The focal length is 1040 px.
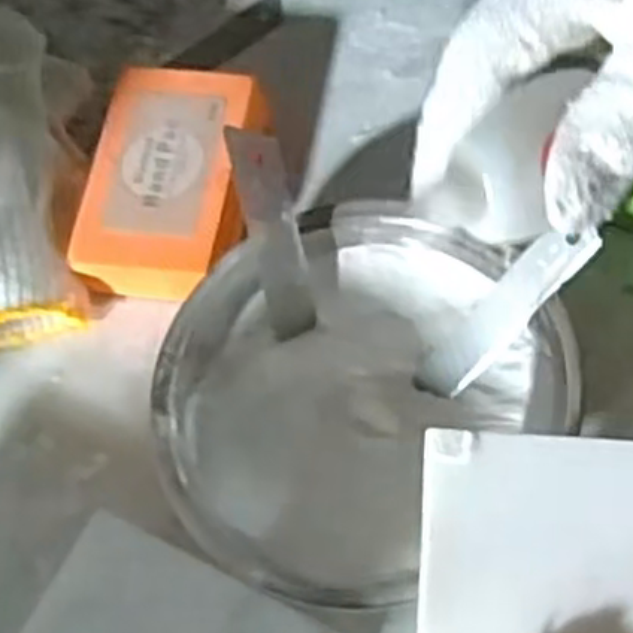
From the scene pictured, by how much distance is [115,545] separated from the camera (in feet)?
1.213

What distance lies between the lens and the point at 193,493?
1.210 feet

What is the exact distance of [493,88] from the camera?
0.297m

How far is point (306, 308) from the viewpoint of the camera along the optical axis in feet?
1.312

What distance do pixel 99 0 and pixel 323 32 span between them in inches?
4.53

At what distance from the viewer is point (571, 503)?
31.8 centimetres

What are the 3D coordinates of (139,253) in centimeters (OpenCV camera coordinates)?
(-6.8, -2.4, 42.2)

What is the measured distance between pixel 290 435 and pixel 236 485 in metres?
0.026

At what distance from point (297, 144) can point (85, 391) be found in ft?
0.452

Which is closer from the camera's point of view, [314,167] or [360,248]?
[360,248]

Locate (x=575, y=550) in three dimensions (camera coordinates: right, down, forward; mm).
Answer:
(81, 73, 315)

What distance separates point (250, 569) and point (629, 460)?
0.431 feet

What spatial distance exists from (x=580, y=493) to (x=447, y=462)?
44 mm

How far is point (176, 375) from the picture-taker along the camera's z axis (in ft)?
1.271

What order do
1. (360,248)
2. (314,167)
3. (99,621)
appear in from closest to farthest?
1. (99,621)
2. (360,248)
3. (314,167)

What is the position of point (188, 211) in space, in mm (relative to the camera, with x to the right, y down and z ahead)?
(-49, -41, 424)

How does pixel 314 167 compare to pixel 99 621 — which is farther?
pixel 314 167

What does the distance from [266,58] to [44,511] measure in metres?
0.217

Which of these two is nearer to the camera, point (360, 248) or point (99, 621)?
point (99, 621)

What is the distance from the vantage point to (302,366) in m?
0.388

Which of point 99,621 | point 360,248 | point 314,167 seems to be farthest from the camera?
point 314,167

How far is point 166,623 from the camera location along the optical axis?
0.357m

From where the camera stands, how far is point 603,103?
0.946 ft
